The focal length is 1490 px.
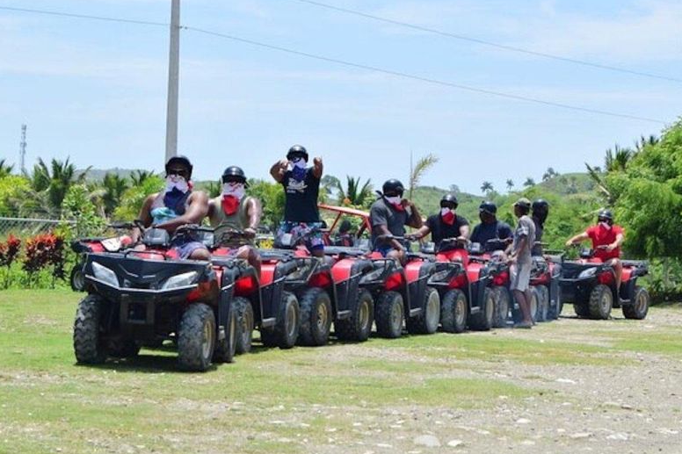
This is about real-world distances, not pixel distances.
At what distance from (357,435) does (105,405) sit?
2189 mm

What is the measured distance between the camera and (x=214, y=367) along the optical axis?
50.8 ft

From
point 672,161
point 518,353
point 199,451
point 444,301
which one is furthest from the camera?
point 672,161

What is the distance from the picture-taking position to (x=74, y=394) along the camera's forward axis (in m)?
12.7

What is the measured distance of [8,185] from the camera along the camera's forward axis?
125 feet

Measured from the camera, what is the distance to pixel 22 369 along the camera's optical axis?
14527 mm

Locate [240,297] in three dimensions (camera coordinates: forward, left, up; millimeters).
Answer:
(16974, 1148, -802)

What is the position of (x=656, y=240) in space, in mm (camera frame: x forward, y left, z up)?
(38125, -8117, -338)

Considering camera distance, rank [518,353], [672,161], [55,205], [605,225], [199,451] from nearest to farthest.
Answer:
1. [199,451]
2. [518,353]
3. [605,225]
4. [672,161]
5. [55,205]

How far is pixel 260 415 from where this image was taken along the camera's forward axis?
1203 cm

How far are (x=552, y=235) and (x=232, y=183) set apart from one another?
45765 millimetres

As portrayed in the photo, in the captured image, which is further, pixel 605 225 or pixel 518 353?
pixel 605 225

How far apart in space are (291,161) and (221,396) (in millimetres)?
7088

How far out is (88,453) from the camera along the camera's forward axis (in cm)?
978

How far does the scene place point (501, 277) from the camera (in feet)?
81.8

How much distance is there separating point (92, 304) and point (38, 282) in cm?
1759

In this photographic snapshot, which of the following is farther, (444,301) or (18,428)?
(444,301)

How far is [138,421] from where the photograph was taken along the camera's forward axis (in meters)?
11.3

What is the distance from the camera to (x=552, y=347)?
2040cm

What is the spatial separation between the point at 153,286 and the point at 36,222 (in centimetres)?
2148

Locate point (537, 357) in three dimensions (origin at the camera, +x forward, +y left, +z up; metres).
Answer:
(18.53, -2.45, -1.64)

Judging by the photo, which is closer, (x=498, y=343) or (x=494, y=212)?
(x=498, y=343)

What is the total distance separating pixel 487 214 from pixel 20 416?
1486 cm
